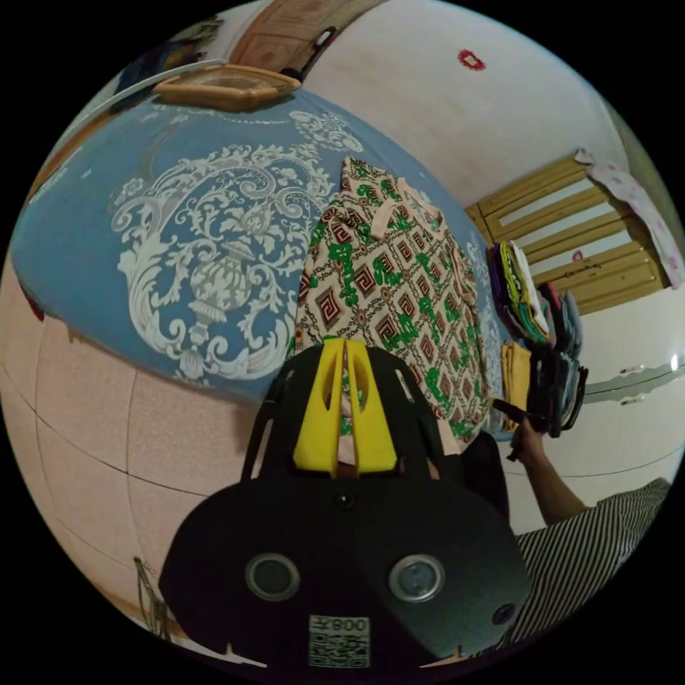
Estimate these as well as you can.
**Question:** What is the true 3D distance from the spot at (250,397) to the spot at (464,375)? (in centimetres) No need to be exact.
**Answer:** ~66 centimetres.

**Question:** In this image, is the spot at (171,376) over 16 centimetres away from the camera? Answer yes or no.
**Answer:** Yes.

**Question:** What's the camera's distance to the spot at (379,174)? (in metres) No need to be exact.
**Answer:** ~0.58 metres.

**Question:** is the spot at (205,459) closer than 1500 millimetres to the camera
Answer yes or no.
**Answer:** Yes.

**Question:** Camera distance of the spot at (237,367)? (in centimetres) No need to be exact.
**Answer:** ~28 centimetres.

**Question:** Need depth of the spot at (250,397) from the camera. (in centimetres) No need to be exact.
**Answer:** ~33 centimetres.

